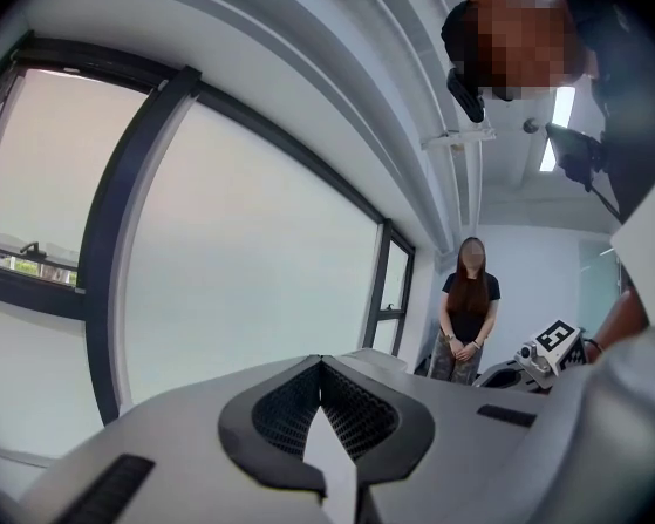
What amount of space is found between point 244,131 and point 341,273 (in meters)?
0.986

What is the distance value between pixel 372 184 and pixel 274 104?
0.720 metres

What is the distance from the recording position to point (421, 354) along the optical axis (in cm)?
202.1

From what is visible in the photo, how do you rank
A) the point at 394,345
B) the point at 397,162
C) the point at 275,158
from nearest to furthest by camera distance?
the point at 275,158 < the point at 397,162 < the point at 394,345

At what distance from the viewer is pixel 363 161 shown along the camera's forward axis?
866 mm

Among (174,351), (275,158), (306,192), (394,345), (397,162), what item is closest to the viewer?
(174,351)

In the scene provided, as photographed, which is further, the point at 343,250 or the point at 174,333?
the point at 343,250

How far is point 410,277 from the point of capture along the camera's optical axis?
2.129 m

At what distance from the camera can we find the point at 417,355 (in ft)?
6.238

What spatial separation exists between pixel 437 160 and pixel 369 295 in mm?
1141

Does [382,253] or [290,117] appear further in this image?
[382,253]

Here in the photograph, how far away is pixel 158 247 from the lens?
462 millimetres

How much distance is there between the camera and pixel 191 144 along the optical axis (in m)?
0.498

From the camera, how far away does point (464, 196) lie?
1.336 meters

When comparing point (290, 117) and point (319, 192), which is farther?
point (319, 192)

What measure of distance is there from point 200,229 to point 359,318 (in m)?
1.273

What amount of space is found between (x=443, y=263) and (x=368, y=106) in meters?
2.696

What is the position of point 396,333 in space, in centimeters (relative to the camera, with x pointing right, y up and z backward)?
(88.6, -90.4, -208.6)

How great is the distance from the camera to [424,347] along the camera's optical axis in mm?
2113

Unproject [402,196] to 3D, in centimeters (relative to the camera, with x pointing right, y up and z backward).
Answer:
(50.7, 44.4, -111.8)

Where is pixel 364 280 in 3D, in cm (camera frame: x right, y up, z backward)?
(31.0, -15.4, -143.9)

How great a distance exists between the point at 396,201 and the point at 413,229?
0.552 m

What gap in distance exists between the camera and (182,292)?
526mm
